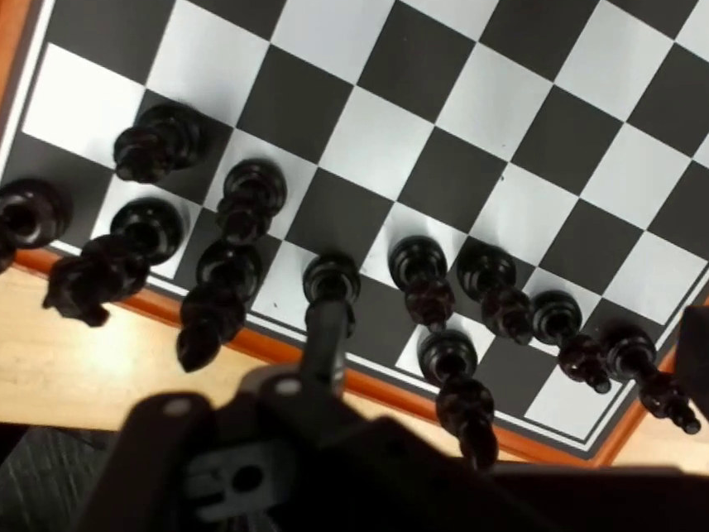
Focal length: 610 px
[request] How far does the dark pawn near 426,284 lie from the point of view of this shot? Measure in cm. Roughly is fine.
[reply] The dark pawn near 426,284 sits about 25 cm away.
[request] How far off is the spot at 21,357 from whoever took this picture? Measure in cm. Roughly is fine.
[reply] The spot at 21,357 sits about 33 cm away.
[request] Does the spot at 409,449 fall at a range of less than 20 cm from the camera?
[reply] yep
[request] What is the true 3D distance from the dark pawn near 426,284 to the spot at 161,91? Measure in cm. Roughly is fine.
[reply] They're about 14 cm apart.
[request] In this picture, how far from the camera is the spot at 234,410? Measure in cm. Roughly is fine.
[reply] Somewhere near 12 cm.
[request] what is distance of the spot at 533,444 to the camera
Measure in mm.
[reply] Its depth is about 330 mm.
